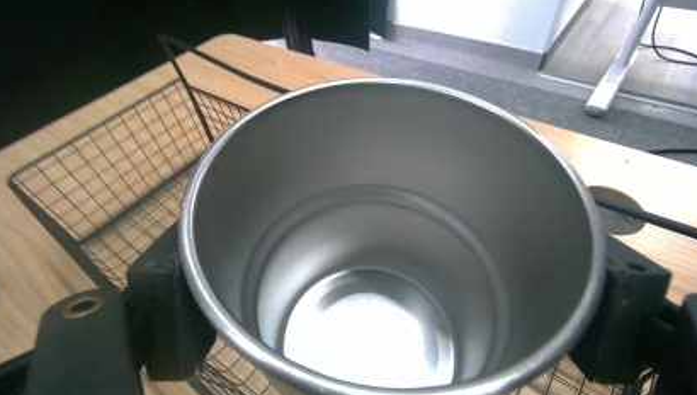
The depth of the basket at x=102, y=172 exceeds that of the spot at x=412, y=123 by 261 mm.
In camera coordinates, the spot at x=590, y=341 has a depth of 72 mm.
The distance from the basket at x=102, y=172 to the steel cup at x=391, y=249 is 354 mm.
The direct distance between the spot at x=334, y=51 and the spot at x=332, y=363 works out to 2079 mm.
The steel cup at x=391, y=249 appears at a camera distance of 131 mm.
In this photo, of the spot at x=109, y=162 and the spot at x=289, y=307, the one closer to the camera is the spot at x=289, y=307.
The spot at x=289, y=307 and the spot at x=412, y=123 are 70 mm apart.
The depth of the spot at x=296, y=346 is 113 mm.
